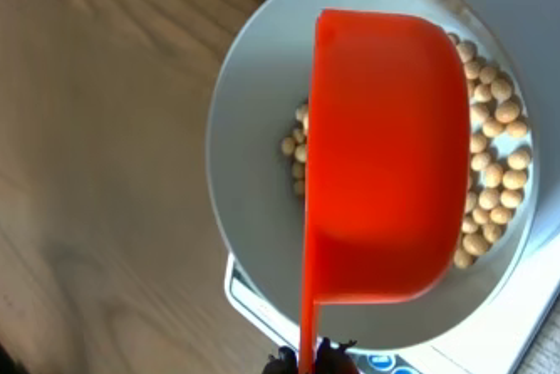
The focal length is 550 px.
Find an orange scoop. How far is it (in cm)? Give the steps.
Position in the image: (389, 96)
Endpoints: (306, 195), (464, 200)
Apparent span = sqrt((464 - 306)^2 + (200 - 195)^2) = 158 px
Actual span ≈ 3.1 cm
Distance = focal length * actual span / apparent span = 550 * 3.1 / 158 = 10.8 cm
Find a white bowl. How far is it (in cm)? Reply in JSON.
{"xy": [262, 81], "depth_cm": 20.4}
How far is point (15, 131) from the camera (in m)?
0.49
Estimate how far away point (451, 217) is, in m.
0.10
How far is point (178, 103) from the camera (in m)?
0.34
